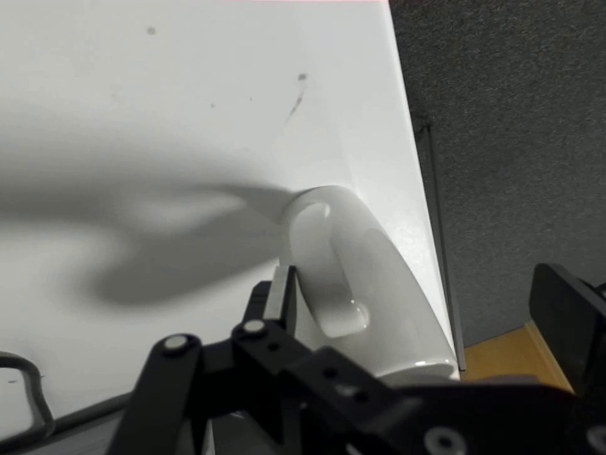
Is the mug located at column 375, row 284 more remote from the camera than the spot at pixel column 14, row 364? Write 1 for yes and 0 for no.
0
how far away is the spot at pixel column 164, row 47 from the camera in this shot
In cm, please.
14.6 cm
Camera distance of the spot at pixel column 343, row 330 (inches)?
6.3 in
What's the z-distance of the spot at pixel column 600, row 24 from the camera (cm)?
132.5 cm
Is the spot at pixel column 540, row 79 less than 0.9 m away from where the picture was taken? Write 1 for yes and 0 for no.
0
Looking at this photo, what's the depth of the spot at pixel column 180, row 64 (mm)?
152 mm
